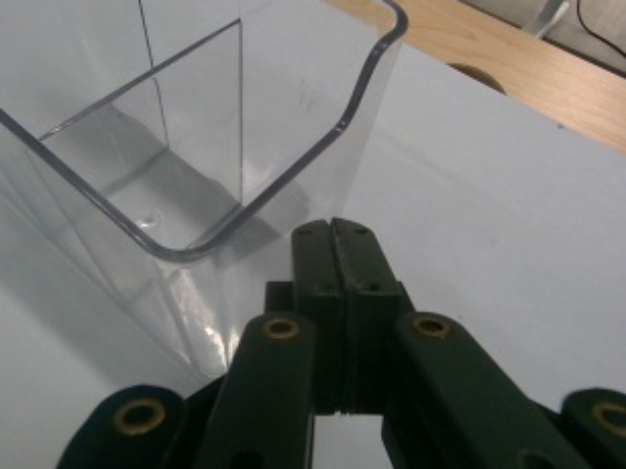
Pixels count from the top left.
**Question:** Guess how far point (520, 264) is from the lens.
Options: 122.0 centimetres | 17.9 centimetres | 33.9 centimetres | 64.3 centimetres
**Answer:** 17.9 centimetres

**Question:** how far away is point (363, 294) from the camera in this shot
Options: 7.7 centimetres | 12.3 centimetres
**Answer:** 7.7 centimetres

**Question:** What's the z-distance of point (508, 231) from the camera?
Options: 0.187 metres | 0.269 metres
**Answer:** 0.187 metres

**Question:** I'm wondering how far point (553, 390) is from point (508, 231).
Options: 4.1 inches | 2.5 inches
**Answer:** 2.5 inches

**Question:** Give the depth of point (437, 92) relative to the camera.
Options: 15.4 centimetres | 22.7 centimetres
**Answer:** 22.7 centimetres

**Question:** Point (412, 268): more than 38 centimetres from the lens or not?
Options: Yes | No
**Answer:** No

